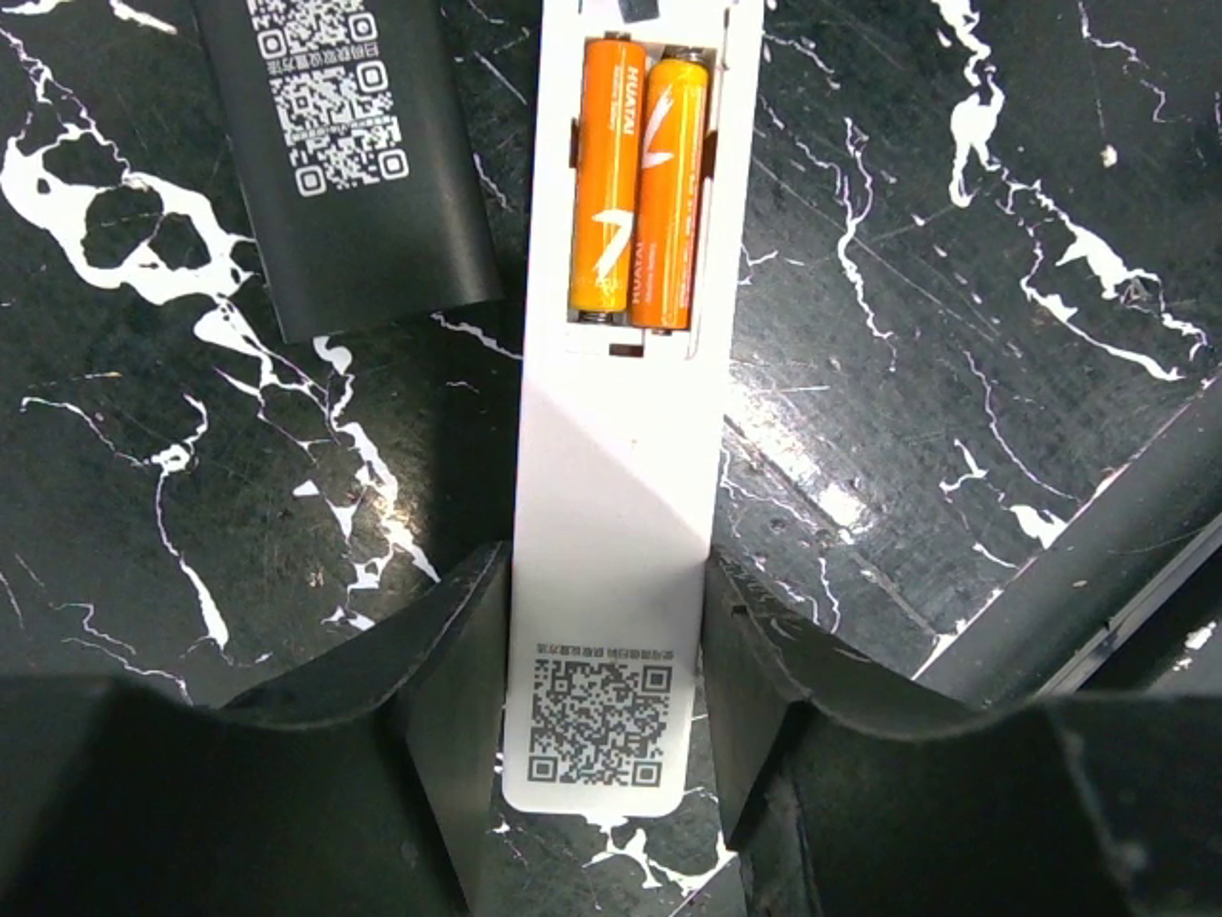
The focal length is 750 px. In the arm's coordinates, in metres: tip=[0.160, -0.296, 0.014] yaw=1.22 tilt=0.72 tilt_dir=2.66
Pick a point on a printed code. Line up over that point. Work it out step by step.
Printed code: at (596, 711)
Where the gripper would land: (604, 562)
Error right in the image ≈ -0.003 m
Error up in the image ≈ -0.024 m
Image right, in the arm's axes = (cos(yaw), sin(yaw)) = (cos(1.22), sin(1.22)) = (0.344, 0.939)
Image up, in the arm's axes = (-sin(yaw), cos(yaw)) = (-0.939, 0.344)
Move = error right × image right + error up × image up = -0.003 × (0.344, 0.939) + (-0.024) × (-0.939, 0.344) = (0.022, -0.011) m
New position = tip + move = (0.160, -0.296) + (0.022, -0.011) = (0.182, -0.307) m
Distance to move = √(0.022² + (-0.011)²) = 0.025 m
Lined up to begin with (within 0.02 m)? 0.025 ≥ 0.02, so no
